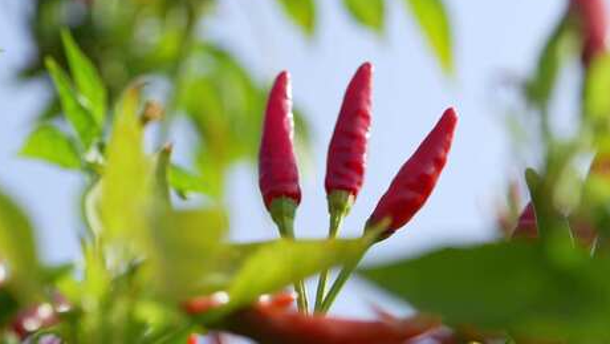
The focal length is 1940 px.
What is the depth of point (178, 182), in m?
0.528
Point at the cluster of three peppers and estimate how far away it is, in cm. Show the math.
Pixel: (346, 169)
Edges: (259, 169), (444, 164)
Size in the image = sqrt((444 - 259)^2 + (169 - 164)^2) = 185 px
True size ≈ 4.6 cm
Distance = focal length * true size / size in the image = 1940 * 4.6 / 185 = 48.2 cm
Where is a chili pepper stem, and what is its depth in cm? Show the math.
Pixel: (334, 223)
Edges: (316, 312), (342, 190)
Size in the image = sqrt((342 - 316)^2 + (312 - 190)^2) = 125 px
True size ≈ 3.1 cm
Distance = focal length * true size / size in the image = 1940 * 3.1 / 125 = 48.1 cm
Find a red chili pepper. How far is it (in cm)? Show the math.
Pixel: (350, 136)
Edges: (341, 190), (365, 63)
Size in the image = sqrt((365 - 341)^2 + (190 - 63)^2) = 129 px
True size ≈ 3.2 cm
Distance = focal length * true size / size in the image = 1940 * 3.2 / 129 = 48.1 cm
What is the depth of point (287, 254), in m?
0.340
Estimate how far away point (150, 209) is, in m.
0.332
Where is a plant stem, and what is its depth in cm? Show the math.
Pixel: (288, 233)
Edges: (280, 199), (305, 314)
Size in the image = sqrt((305 - 280)^2 + (314 - 199)^2) = 118 px
True size ≈ 2.9 cm
Distance = focal length * true size / size in the image = 1940 * 2.9 / 118 = 47.7 cm
